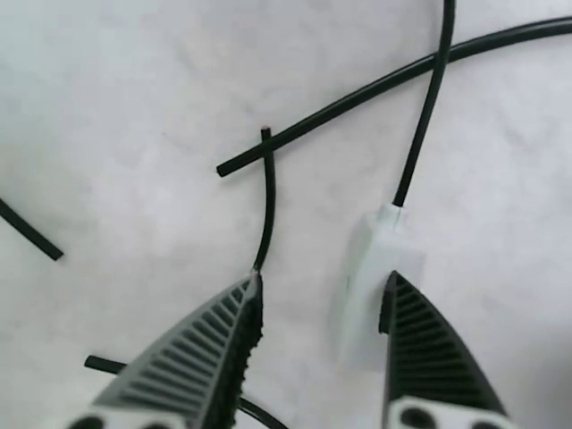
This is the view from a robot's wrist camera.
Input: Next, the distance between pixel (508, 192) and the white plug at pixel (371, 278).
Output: A string stretched from pixel (508, 192) to the white plug at pixel (371, 278) would measure 2.3 inches.
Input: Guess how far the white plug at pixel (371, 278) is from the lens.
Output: The depth of the white plug at pixel (371, 278) is 5.9 inches.
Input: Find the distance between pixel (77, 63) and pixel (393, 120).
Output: The 3D distance between pixel (77, 63) and pixel (393, 120) comes to 4.3 inches.
